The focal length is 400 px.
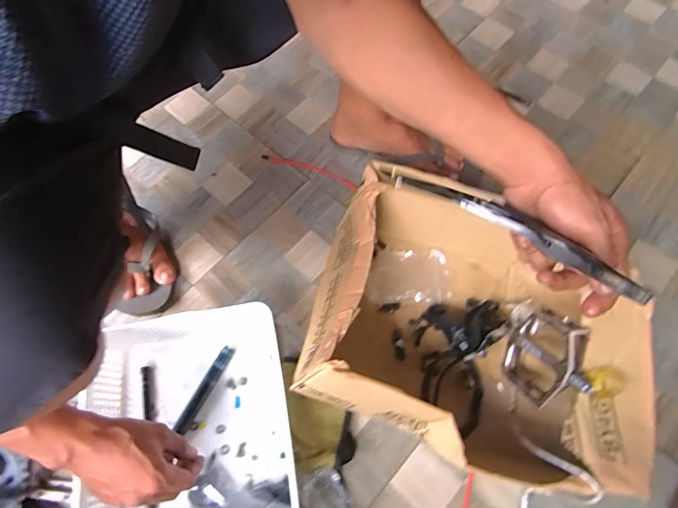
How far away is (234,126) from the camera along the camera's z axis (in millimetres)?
755

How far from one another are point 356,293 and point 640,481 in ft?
1.123

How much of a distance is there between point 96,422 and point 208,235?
33.6 cm

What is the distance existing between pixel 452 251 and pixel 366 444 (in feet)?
1.008

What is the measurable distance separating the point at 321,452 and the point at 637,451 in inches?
13.47

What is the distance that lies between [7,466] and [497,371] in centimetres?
65.4

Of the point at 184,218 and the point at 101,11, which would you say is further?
the point at 184,218

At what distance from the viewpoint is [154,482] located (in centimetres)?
40.4

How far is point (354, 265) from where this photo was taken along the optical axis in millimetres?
519

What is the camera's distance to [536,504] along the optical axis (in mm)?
500

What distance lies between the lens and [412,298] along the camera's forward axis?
0.600m

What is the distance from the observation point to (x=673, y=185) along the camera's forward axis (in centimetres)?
69.7

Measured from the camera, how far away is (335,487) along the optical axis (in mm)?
505

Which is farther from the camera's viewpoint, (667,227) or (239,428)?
(667,227)

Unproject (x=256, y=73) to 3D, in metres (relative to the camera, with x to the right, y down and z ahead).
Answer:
(-0.166, -0.362, 0.801)

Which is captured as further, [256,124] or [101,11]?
[256,124]

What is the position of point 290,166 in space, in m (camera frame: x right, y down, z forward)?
(-0.086, -0.155, 0.713)

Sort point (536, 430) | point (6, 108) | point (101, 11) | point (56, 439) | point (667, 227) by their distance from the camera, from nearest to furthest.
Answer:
point (6, 108), point (101, 11), point (56, 439), point (536, 430), point (667, 227)

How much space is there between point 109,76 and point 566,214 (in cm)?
37.2

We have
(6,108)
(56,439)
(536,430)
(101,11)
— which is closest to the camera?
(6,108)

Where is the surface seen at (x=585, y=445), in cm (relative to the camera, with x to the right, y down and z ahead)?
(26.9, 20.9, 44.7)

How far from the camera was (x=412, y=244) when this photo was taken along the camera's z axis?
0.629 metres

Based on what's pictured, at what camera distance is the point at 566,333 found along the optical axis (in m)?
0.488
